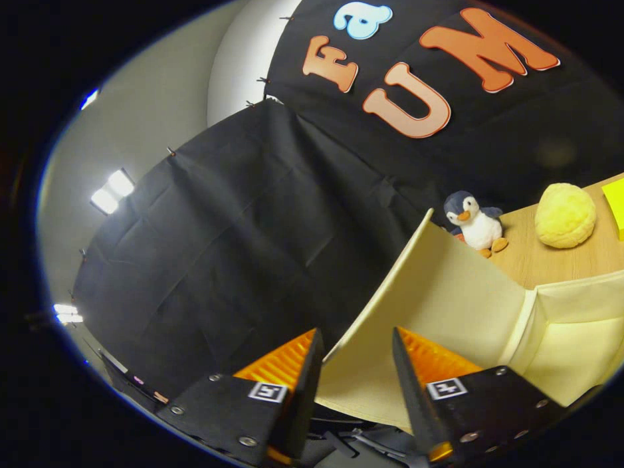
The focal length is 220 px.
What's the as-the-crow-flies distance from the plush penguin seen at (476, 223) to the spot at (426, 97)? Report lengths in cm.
51.7 centimetres
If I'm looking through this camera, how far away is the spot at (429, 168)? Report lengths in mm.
795 millimetres
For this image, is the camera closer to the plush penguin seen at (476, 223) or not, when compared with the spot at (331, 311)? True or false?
true
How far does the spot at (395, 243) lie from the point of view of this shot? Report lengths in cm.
100.1 centimetres
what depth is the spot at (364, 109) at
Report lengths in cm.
76.2 centimetres
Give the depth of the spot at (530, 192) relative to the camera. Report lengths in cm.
47.2 centimetres
